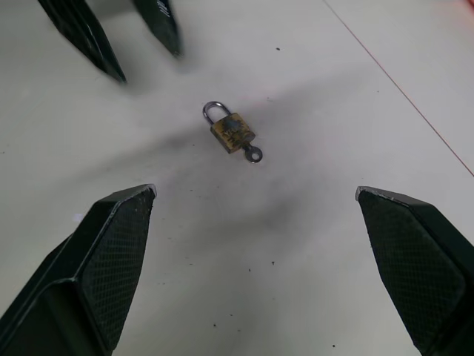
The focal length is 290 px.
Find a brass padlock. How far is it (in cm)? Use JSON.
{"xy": [231, 130], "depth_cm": 20.4}
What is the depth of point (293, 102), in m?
0.236
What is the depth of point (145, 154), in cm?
19.0
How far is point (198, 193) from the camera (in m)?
0.185
